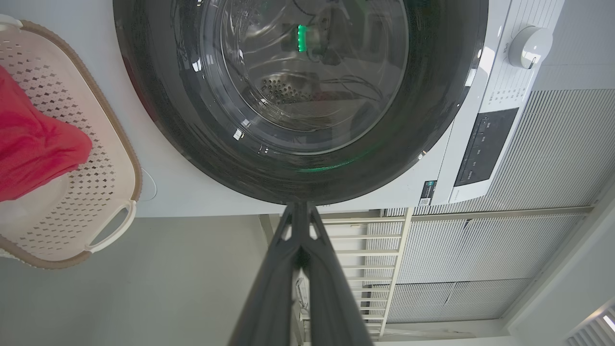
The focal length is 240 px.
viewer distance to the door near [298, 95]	402 mm
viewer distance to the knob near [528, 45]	329 mm
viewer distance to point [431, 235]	1833 mm
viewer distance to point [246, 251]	1392 mm
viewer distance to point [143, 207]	533 mm
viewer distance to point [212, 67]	369 mm
